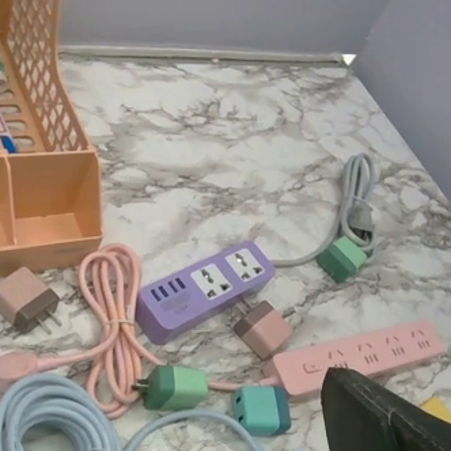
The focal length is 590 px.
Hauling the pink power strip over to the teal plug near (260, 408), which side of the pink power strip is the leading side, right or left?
left

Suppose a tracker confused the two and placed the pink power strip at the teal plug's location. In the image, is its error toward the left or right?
left

